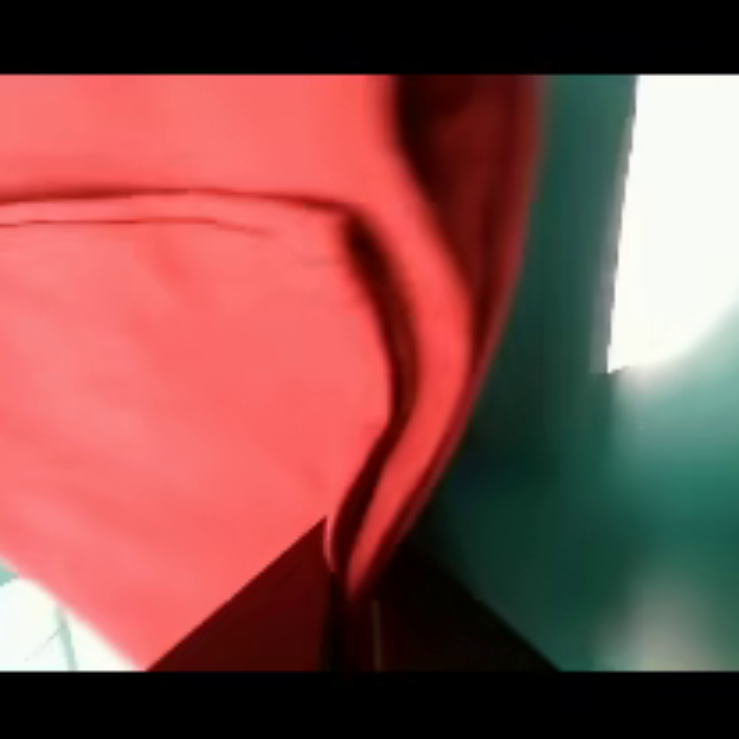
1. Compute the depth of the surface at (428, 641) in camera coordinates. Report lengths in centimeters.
10.9 centimeters
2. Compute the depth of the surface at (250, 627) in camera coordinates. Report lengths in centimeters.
11.3 centimeters
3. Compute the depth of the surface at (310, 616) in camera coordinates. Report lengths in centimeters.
11.9 centimeters
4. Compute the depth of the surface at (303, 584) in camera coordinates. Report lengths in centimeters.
12.9 centimeters
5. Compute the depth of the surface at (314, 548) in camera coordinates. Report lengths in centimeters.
14.6 centimeters
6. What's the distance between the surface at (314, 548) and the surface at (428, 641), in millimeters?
41 millimeters
